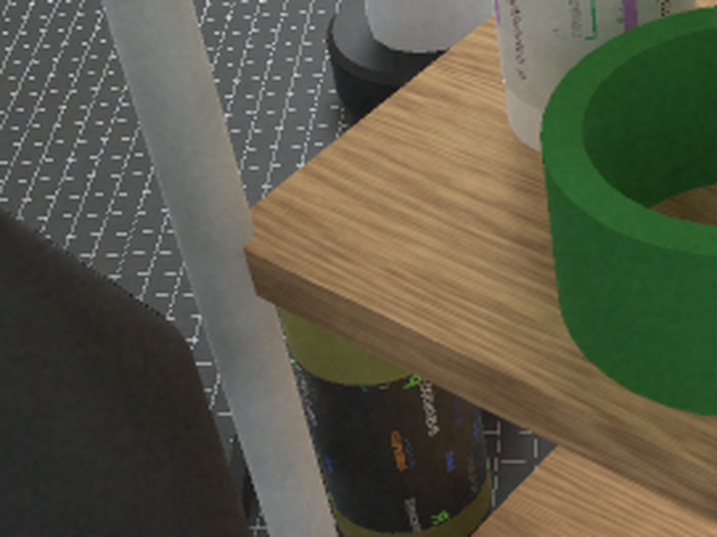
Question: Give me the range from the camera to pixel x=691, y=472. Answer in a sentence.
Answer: I'd estimate 36.0 cm.

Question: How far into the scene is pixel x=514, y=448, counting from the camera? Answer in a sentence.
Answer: It's 66.1 cm away.

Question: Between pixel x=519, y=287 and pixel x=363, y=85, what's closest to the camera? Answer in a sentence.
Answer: Pixel x=519, y=287 is the nearer one.

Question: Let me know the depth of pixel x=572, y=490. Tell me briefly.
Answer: 61.7 cm.

